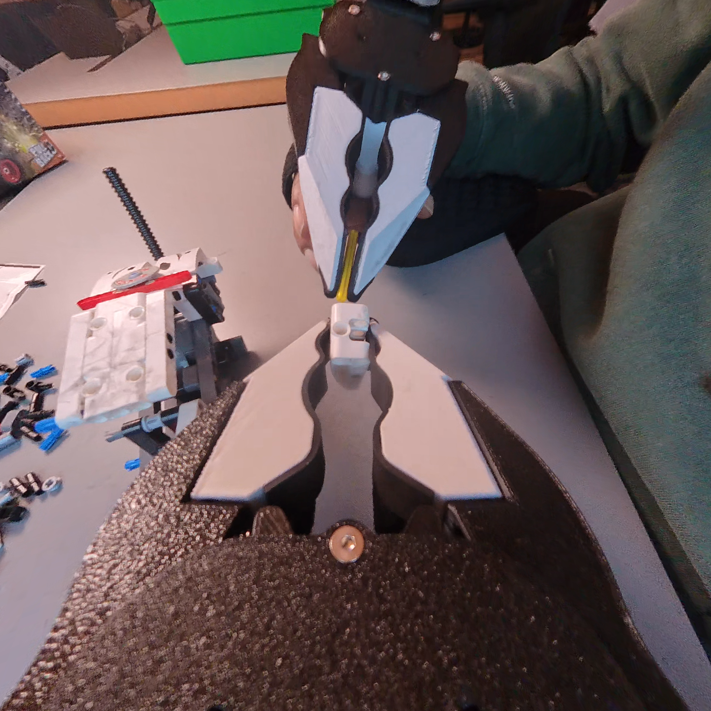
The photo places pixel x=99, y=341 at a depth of 0.125 metres.
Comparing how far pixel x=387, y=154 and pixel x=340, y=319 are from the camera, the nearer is pixel x=340, y=319.
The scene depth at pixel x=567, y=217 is 0.243 metres.
